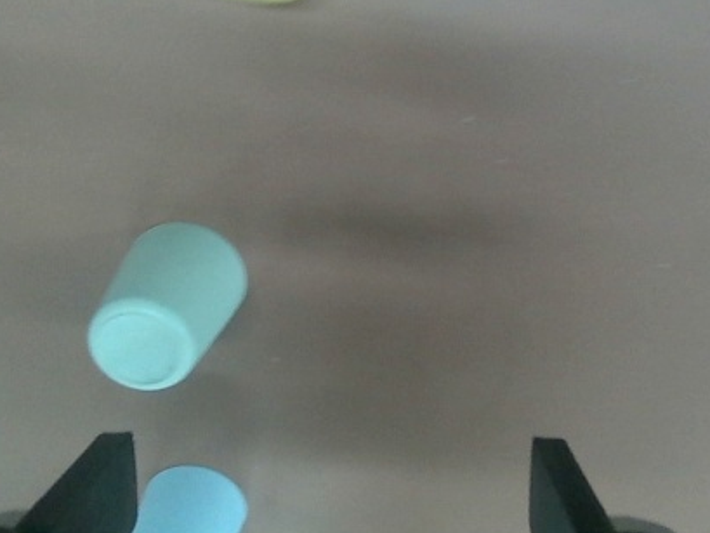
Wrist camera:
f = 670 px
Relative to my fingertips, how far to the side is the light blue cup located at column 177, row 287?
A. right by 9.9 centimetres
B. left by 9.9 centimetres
B. left by 9.9 centimetres
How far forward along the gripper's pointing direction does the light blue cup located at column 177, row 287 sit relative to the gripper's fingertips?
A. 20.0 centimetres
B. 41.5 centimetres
A. 20.0 centimetres
